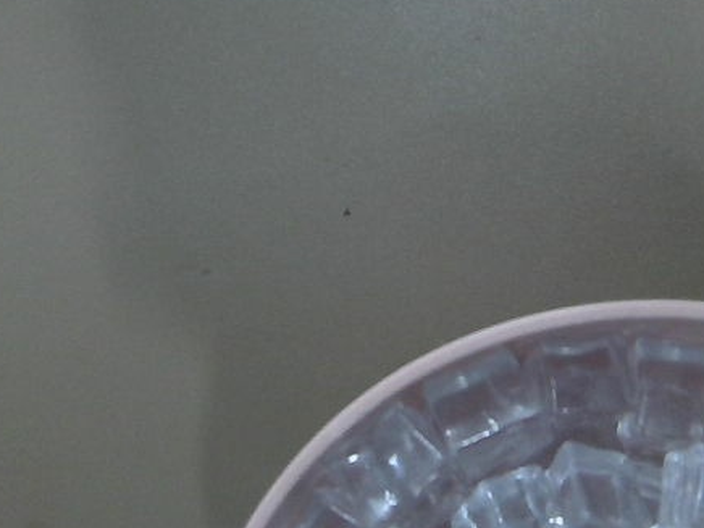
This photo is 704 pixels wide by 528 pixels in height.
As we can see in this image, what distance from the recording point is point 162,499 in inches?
10.63

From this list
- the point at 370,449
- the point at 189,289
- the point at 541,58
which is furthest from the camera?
the point at 189,289

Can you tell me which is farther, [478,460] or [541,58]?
[541,58]

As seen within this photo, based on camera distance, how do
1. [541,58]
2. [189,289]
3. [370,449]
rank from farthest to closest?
[189,289] → [541,58] → [370,449]

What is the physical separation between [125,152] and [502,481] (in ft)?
0.572

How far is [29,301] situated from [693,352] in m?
0.225

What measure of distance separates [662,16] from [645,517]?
0.512 ft

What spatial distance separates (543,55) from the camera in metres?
0.247

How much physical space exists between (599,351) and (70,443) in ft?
0.623

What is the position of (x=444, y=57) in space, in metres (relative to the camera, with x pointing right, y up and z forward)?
(0.032, 0.071, 0.253)

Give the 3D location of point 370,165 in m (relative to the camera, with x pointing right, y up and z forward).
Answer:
(0.006, 0.034, 0.257)

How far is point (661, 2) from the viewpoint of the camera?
0.787 feet

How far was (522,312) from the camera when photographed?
0.813ft

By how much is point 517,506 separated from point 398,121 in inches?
5.09

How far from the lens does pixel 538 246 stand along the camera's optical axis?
0.810 feet

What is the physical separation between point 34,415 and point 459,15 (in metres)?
0.210

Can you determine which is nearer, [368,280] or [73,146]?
[368,280]

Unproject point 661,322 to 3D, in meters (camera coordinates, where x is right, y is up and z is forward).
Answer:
(0.080, -0.015, 0.193)

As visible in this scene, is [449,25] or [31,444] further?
[31,444]

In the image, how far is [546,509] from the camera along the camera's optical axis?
19.4cm

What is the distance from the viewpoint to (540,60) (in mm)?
247

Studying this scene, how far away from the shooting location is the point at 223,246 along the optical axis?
10.49 inches

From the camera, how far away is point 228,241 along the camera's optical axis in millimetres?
266
